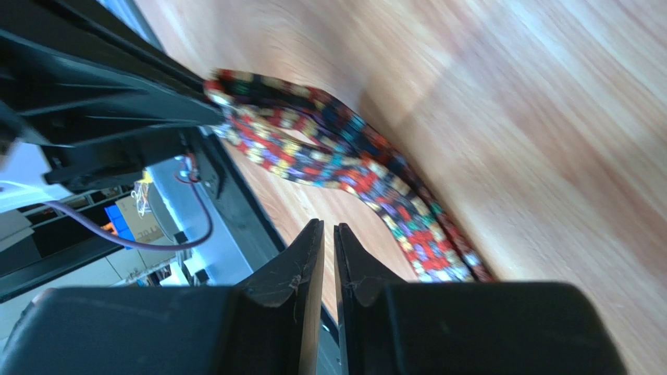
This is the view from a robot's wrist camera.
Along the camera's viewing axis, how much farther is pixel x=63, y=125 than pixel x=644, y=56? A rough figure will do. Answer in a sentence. Compared with pixel x=644, y=56, pixel x=63, y=125 is farther from the lens by 3 in.
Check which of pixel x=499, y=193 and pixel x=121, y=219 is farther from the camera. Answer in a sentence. Depth comparison of pixel x=499, y=193 and pixel x=121, y=219: the farther is pixel x=121, y=219.
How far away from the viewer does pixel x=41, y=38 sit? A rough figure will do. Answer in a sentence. Pixel x=41, y=38 sits 4 in from the camera.
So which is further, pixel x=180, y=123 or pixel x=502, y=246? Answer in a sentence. Measured from the camera, the farther of pixel x=180, y=123 and pixel x=502, y=246 is pixel x=180, y=123.
